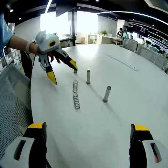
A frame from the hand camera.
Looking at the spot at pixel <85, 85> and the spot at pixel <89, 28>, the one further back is the spot at pixel <89, 28>.
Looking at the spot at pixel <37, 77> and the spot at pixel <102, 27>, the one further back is the spot at pixel <102, 27>.
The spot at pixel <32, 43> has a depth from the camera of 22.3 centimeters.
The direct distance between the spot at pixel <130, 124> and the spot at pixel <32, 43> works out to 46.1 centimeters.
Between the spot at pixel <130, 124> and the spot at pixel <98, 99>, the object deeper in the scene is the spot at pixel <98, 99>.
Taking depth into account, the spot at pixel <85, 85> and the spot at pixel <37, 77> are 25.6 centimeters apart.
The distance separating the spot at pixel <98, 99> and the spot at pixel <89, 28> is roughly 513.1 centimeters.
